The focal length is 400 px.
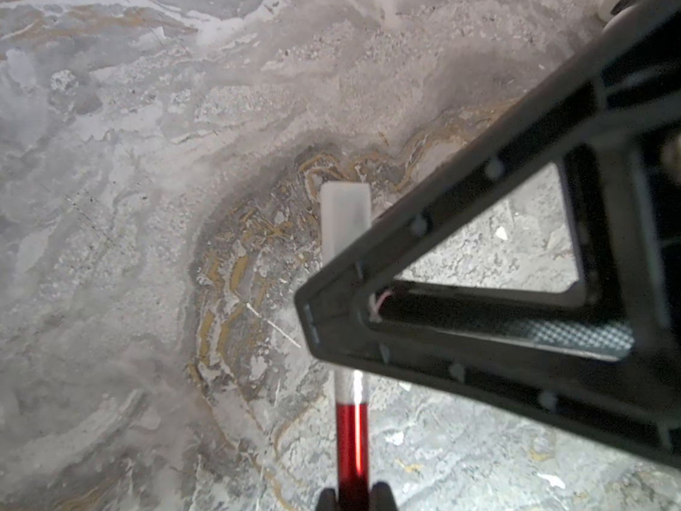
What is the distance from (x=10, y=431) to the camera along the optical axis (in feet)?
0.45

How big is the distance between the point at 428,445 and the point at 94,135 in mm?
172

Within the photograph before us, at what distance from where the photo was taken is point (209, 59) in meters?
0.18

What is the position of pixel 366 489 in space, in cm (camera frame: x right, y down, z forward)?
(0.6, 4.8, 8.7)

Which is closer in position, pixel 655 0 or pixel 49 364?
pixel 655 0

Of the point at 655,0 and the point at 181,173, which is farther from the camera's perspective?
the point at 181,173

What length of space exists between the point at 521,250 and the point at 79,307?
0.18 m

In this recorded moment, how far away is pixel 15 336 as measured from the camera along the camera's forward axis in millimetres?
144

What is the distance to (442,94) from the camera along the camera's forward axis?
18.8cm

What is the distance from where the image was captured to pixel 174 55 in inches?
6.84

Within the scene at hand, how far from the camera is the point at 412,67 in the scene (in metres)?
0.19

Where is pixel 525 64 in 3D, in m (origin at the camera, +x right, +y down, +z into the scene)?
(0.091, -0.087, 0.198)

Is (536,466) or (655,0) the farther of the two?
(536,466)

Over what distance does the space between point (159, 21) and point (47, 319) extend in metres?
0.12

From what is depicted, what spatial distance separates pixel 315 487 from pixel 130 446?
0.218ft

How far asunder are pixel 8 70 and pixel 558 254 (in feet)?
0.78

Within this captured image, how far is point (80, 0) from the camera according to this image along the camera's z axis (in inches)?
6.81

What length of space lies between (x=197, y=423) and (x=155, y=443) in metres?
0.01

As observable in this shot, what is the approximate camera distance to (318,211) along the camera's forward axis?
0.17 meters

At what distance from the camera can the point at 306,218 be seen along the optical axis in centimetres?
16.7

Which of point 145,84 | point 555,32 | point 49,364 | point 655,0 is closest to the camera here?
point 655,0

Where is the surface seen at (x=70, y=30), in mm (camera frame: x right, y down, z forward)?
(-107, -84, 170)

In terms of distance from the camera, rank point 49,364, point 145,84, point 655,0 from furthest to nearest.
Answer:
1. point 145,84
2. point 49,364
3. point 655,0
